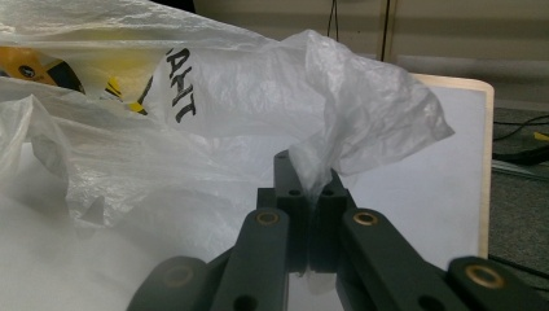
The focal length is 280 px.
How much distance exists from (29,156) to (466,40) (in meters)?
1.532

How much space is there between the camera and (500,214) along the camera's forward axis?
1.028m

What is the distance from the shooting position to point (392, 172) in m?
0.246

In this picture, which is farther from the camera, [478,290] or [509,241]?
[509,241]

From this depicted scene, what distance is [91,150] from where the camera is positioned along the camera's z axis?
190 millimetres

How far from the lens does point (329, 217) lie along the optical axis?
8.0cm

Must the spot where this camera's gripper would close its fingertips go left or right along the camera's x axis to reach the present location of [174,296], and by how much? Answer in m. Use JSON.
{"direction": "left", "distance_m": 0.026}

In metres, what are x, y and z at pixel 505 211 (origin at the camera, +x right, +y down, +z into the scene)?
(0.854, 0.209, 1.029)

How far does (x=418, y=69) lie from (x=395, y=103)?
1879mm

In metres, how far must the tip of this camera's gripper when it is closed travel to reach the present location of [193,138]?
0.104

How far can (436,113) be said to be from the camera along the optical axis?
11.2 cm

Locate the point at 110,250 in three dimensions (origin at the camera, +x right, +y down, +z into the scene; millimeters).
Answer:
(-133, 78, 228)

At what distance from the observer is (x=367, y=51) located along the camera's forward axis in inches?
56.97

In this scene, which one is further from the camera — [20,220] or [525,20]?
[525,20]

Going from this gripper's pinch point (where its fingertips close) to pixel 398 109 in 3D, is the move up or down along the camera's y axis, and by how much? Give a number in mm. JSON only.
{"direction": "up", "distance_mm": 24}

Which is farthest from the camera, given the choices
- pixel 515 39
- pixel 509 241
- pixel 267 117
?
pixel 515 39

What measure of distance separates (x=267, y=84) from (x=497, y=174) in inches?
53.63

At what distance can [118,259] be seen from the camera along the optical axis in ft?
0.719

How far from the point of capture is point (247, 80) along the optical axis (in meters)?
0.171

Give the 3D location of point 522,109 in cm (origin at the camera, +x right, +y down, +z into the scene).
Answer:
(120.1, -22.0, 135.1)

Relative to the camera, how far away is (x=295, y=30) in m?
1.526

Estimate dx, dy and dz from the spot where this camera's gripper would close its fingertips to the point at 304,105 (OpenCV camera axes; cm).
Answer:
(0.9, -3.4, 4.7)

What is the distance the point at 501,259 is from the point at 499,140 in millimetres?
592

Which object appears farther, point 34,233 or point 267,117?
point 34,233

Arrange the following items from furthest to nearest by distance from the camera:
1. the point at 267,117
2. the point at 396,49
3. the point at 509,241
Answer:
the point at 396,49 > the point at 509,241 > the point at 267,117

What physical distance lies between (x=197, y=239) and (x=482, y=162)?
24.3cm

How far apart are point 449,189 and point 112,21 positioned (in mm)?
282
